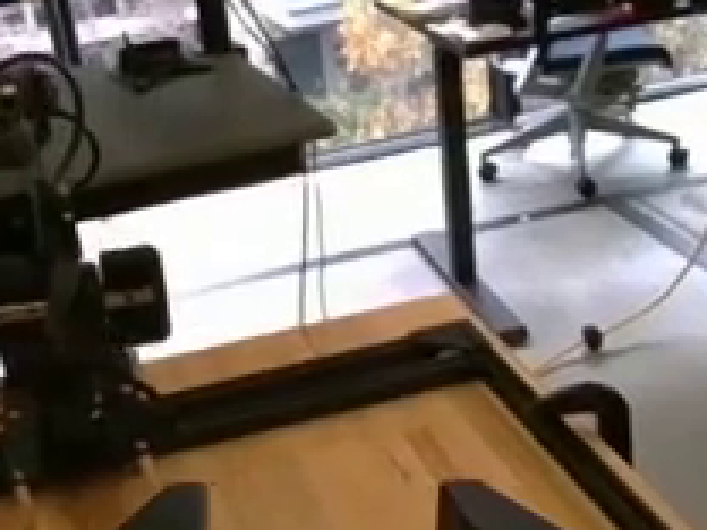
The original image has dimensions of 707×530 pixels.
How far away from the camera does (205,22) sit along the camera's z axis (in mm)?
1722

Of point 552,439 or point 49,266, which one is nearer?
point 49,266

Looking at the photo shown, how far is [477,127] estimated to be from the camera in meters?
4.186

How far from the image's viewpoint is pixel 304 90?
422.6cm

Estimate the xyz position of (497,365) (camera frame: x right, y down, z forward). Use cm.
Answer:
(12.6, 9.1, 100.6)

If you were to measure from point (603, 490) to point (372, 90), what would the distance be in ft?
11.609

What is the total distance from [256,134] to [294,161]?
6.1 cm

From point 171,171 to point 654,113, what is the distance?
3.339 m

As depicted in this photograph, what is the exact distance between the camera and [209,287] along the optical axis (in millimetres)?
3443

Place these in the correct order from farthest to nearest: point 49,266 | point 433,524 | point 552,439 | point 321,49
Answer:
point 321,49, point 552,439, point 433,524, point 49,266

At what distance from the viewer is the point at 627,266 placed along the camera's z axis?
3.277 meters

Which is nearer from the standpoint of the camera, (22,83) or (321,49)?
(22,83)

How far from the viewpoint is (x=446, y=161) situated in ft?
10.419

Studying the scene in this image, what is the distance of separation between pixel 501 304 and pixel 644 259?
1.576 ft

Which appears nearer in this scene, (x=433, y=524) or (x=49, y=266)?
(x=49, y=266)

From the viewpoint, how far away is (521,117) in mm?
4179

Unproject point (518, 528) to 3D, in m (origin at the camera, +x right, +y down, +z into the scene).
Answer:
(0.014, 0.022, 0.094)

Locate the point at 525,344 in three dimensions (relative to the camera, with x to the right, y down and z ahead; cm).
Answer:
(43.2, 21.0, 290.9)

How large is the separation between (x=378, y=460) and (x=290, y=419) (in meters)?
0.106

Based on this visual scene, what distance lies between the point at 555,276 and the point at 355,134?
1309 mm

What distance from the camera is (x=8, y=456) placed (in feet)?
3.018

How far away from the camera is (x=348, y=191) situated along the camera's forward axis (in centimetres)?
404.6

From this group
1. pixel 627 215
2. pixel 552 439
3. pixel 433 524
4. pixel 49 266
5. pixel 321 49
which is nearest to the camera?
pixel 49 266
